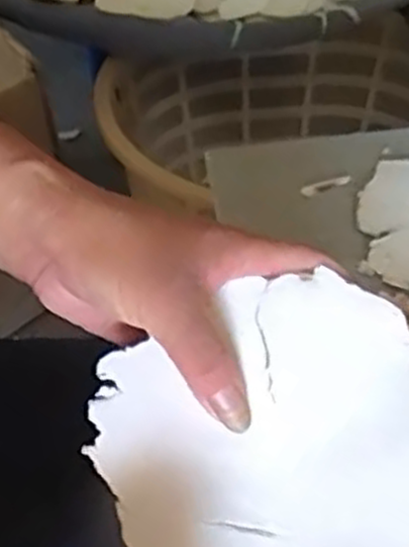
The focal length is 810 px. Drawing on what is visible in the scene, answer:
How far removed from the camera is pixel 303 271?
34.5 centimetres

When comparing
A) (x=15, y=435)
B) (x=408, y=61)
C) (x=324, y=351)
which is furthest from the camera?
(x=408, y=61)

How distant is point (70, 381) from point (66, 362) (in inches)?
0.53

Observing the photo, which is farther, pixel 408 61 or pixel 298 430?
pixel 408 61

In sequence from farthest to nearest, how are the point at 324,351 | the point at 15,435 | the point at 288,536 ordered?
1. the point at 15,435
2. the point at 324,351
3. the point at 288,536

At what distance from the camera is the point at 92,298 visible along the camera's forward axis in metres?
0.32

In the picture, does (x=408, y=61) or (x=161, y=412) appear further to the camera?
(x=408, y=61)

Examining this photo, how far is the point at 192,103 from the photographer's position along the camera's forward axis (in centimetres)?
134.8

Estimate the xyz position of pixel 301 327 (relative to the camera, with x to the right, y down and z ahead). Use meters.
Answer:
(0.041, 0.023, 0.337)

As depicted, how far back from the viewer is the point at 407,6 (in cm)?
124.5

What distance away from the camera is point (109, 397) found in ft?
1.06

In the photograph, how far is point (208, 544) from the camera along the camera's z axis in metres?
0.30

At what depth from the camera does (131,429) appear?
1.042 feet

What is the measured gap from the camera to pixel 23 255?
33.4cm

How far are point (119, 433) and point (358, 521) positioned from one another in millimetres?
98

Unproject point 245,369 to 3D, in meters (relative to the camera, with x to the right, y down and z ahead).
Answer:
(0.017, 0.039, 0.326)

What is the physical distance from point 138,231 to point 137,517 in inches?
4.27

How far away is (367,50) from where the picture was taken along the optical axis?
4.454ft

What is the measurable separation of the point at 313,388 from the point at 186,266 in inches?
2.82

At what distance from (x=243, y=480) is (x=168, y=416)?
0.04 metres

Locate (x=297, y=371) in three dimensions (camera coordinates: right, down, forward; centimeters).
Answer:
(3.8, 4.0, 32.9)

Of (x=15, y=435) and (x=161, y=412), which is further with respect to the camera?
(x=15, y=435)

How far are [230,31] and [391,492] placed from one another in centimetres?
90.9
